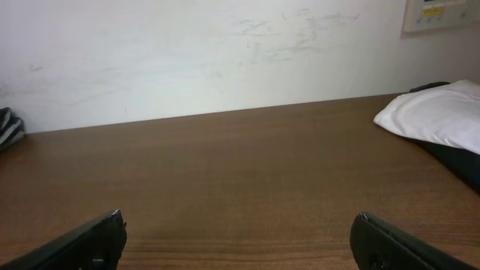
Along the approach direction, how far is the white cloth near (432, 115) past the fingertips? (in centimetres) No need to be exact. ~31 centimetres
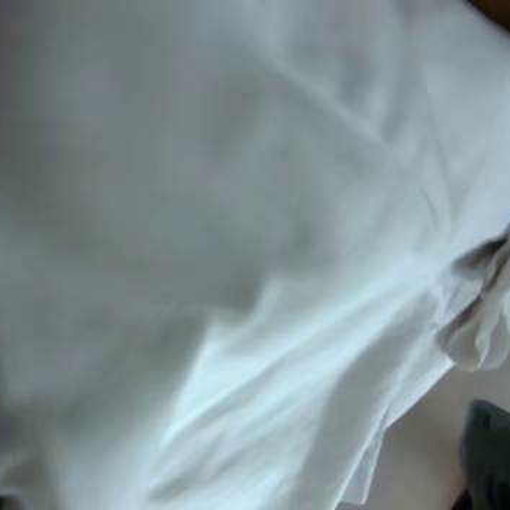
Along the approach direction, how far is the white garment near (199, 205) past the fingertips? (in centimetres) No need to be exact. ~3 centimetres
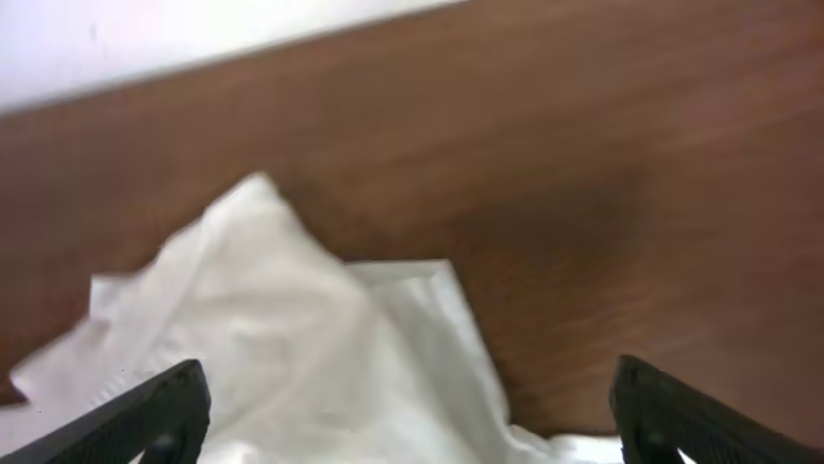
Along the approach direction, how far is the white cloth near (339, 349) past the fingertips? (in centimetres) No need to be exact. ~6 centimetres
